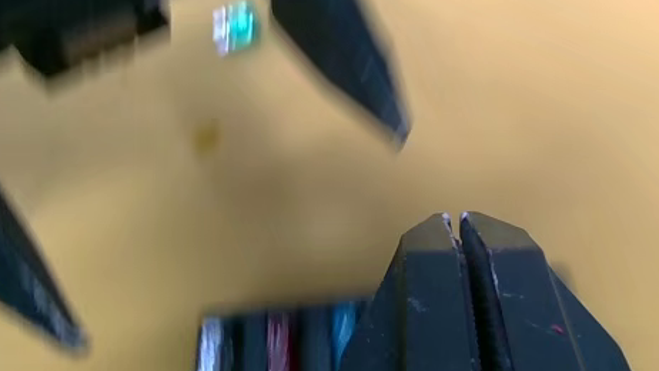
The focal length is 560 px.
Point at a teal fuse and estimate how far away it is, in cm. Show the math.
Location: (237, 29)
Opposite edges: (214, 33), (256, 19)
Span in the image = sqrt((256 - 214)^2 + (33 - 19)^2) = 44 px
True span: about 1.7 cm
Distance from the camera = focal length * true span / span in the image = 560 * 1.7 / 44 = 21.6 cm
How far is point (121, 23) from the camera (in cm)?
14.1
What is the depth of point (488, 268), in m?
0.074
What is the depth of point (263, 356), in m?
0.134
